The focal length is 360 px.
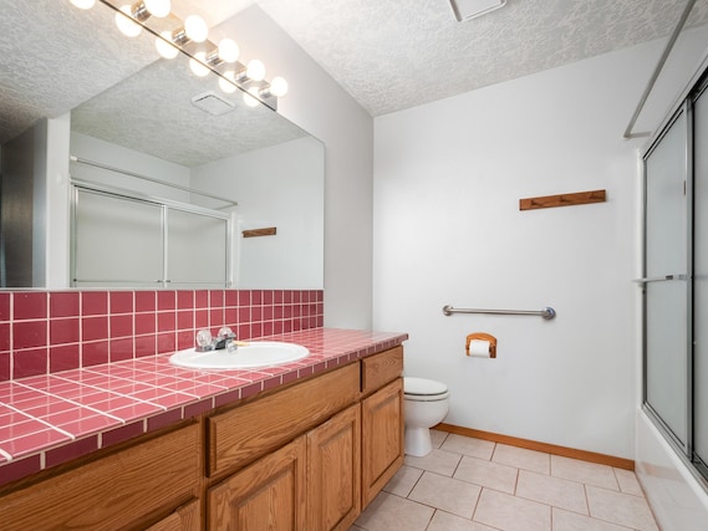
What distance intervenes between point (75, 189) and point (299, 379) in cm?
88

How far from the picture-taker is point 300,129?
193 centimetres

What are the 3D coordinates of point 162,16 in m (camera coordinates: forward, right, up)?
(1.16, -0.64, 0.83)

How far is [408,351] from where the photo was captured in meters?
2.63

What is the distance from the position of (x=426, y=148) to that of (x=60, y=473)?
258cm

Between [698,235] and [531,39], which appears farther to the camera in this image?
[531,39]

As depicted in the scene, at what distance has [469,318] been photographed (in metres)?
2.43

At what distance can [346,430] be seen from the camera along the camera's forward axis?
134 cm

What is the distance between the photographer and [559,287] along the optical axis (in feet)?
7.23

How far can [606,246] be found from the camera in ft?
6.89

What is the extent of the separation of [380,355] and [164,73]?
54.7 inches

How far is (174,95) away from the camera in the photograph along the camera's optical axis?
1.30m

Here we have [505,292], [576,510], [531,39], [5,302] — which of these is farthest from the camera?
[505,292]

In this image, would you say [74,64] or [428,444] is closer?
[74,64]

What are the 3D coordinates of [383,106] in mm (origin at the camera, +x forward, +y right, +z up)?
(2652, 215, 1171)

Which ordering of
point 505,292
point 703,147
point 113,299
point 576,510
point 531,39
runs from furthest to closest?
point 505,292 → point 531,39 → point 576,510 → point 703,147 → point 113,299

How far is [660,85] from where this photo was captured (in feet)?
6.56

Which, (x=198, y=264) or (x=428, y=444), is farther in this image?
(x=428, y=444)

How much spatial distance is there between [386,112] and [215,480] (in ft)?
8.58

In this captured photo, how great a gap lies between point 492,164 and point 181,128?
1.90 m

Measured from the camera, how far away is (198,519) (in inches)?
29.9

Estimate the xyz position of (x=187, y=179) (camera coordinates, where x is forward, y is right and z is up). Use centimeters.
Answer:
(136, -65, 33)

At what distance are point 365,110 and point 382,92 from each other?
251 mm
